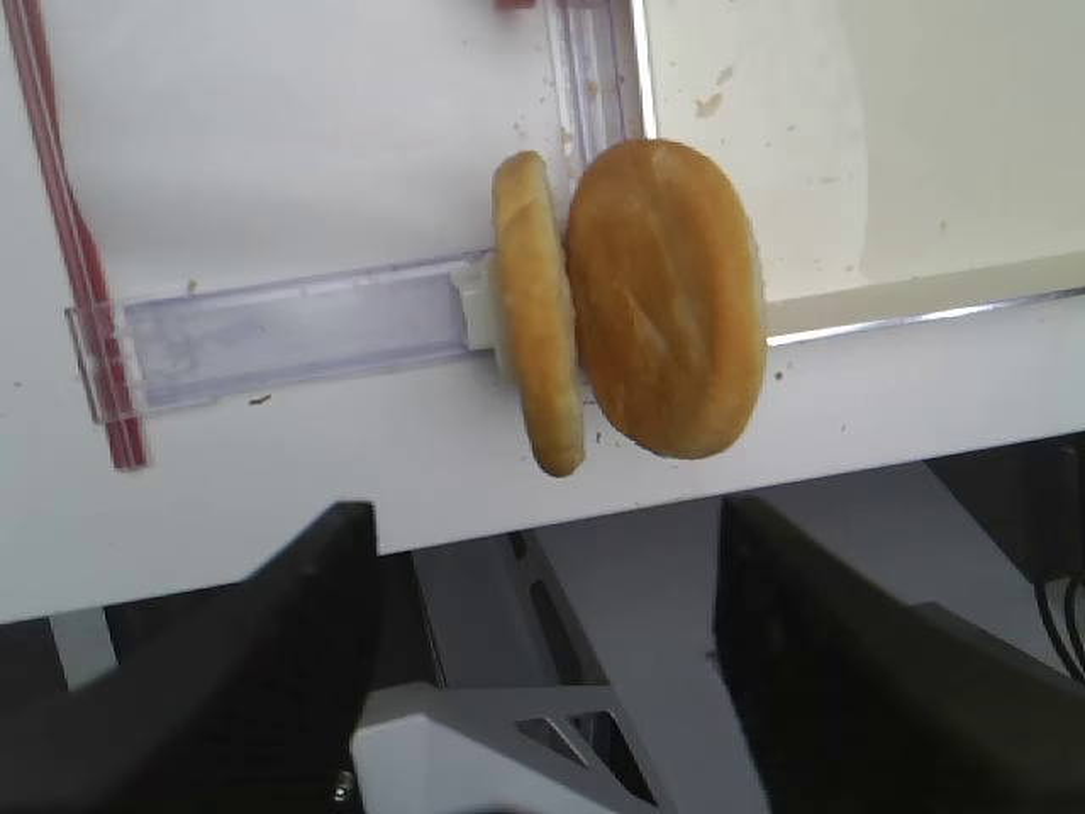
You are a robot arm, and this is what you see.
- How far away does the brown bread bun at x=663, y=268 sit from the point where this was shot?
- 21.9 centimetres.
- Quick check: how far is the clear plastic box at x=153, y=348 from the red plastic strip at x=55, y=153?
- 6.6 centimetres.
